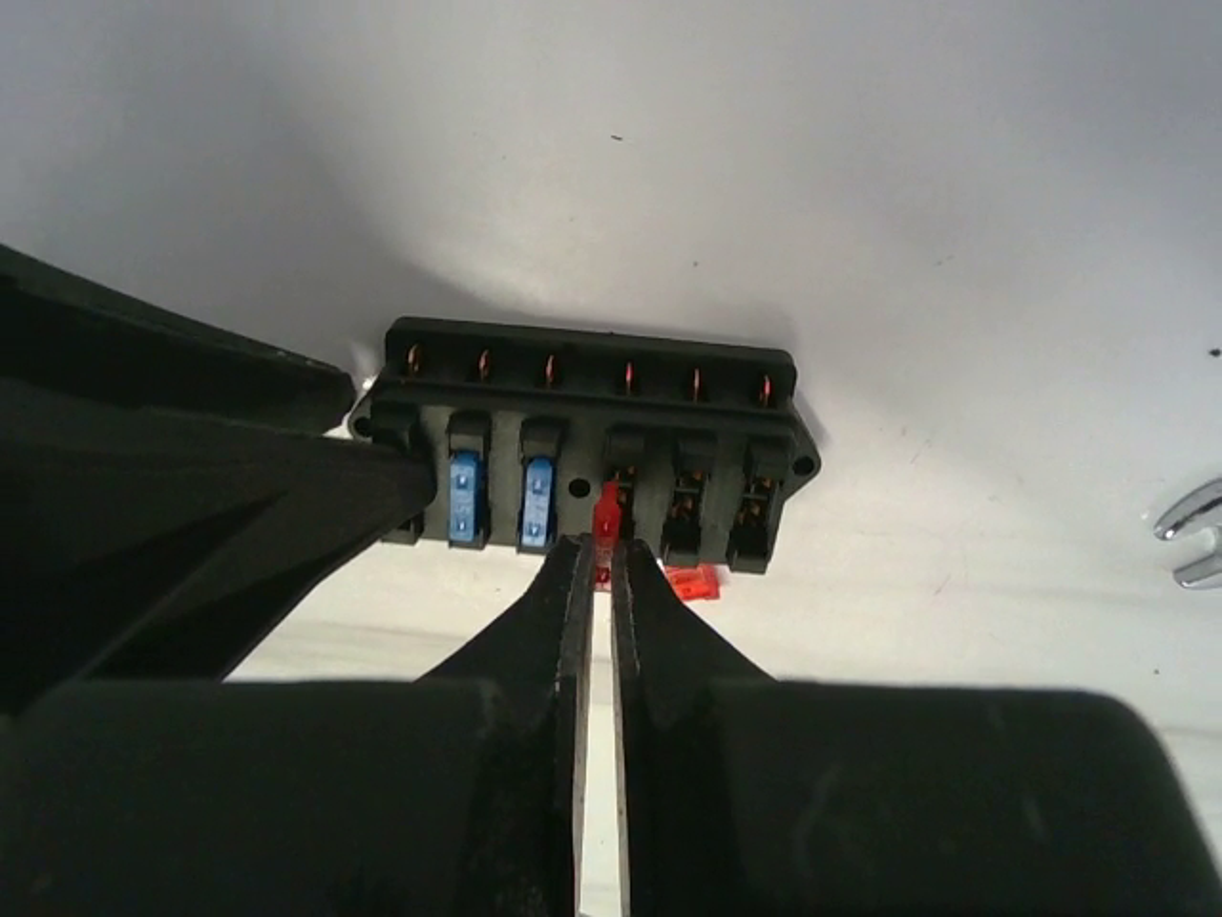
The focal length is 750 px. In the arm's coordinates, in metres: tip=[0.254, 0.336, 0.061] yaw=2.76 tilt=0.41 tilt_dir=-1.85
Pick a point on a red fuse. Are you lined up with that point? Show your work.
Red fuse: pixel (608, 511)
Where the gripper would land: (595, 504)
Gap right in the image: about 0.003 m
Gap up in the image: about 0.000 m
Image right, in the arm's axes = (cos(yaw), sin(yaw)) = (cos(2.76), sin(2.76)) = (-0.928, 0.372)
Image up, in the arm's axes = (-sin(yaw), cos(yaw)) = (-0.372, -0.928)
Move = gap right * image right + gap up * image up = 0.003 * (-0.928, 0.372) + 0.000 * (-0.372, -0.928) = (-0.003, 0.001) m
Goal = tip + move = (0.254, 0.336) + (-0.003, 0.001) = (0.251, 0.337) m
Length of the move = sqrt((-0.003)^2 + 0.001^2) = 0.003 m
Lined up (within 0.02 m)? 0.003 < 0.02, so yes
